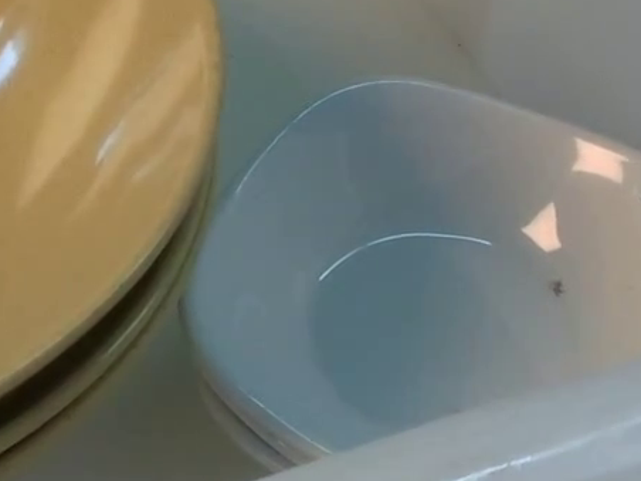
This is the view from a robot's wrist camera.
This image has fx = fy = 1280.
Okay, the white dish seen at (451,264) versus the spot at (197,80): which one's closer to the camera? the spot at (197,80)
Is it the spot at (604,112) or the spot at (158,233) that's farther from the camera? the spot at (604,112)
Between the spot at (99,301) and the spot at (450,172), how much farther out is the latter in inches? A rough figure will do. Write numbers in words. five inches
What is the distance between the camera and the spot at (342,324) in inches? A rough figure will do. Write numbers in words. thirteen inches
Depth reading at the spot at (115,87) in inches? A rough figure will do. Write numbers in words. eleven inches
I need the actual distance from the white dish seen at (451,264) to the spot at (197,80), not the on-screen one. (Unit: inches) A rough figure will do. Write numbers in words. four inches
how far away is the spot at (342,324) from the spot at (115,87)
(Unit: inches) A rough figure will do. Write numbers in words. three inches
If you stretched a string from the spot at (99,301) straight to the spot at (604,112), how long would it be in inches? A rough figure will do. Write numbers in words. seven inches
